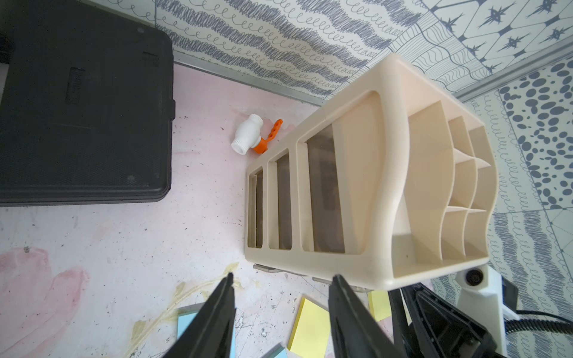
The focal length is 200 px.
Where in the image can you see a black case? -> (84, 102)
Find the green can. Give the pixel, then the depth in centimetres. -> This photo doesn't show any green can.
